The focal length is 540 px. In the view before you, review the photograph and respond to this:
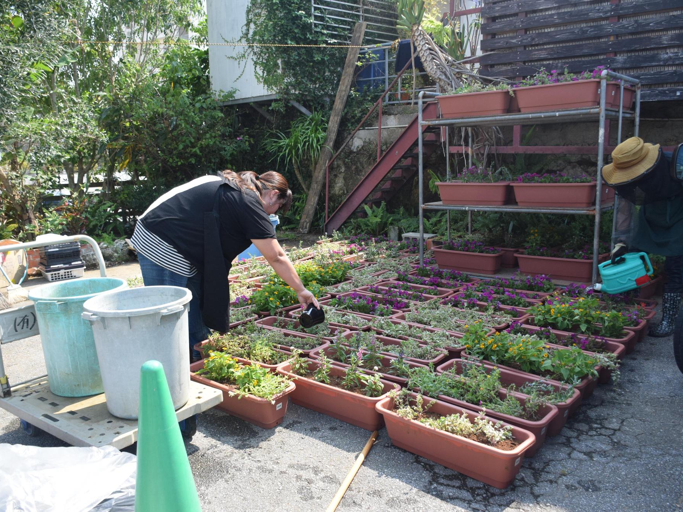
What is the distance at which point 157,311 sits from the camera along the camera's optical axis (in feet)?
8.85

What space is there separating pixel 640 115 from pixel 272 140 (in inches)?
279

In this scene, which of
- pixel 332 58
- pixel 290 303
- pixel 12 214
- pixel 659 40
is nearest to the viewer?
pixel 290 303

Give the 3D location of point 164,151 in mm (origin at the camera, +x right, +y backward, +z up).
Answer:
(-3560, -10852, 2098)

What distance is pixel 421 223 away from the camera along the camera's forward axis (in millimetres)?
6845

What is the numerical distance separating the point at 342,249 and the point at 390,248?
804 mm

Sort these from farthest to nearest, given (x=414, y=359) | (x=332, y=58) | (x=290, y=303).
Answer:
(x=332, y=58), (x=290, y=303), (x=414, y=359)

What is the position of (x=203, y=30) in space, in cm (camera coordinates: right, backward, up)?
(-352, -1375, 575)

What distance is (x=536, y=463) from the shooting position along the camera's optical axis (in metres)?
2.99

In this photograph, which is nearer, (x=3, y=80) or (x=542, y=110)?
(x=542, y=110)

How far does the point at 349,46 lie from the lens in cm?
1073

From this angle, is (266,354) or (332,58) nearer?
(266,354)

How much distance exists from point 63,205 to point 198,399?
7579 mm

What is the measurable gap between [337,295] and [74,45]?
321 inches

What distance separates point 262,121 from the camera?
1250 centimetres

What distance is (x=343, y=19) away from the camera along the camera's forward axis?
11453mm

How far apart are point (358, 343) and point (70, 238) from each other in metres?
2.10

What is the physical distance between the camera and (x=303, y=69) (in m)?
11.0

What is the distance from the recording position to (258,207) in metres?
3.43

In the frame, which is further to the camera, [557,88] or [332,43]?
[332,43]

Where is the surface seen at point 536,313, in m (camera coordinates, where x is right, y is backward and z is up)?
(1.68, -4.62, -0.50)

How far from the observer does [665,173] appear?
4.77 metres

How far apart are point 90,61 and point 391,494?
36.5 feet
